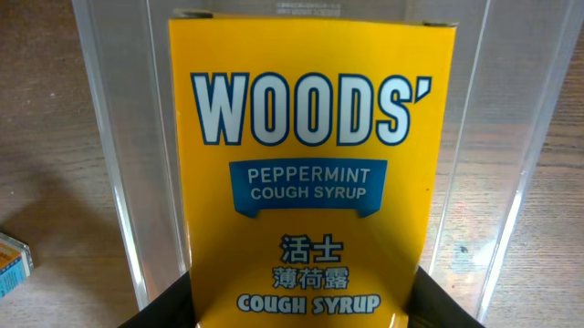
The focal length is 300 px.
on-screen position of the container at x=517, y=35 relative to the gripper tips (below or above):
above
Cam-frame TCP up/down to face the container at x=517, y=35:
up
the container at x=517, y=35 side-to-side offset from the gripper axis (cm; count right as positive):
13.3
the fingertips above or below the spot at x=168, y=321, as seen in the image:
above
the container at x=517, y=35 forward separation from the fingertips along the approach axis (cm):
11.6
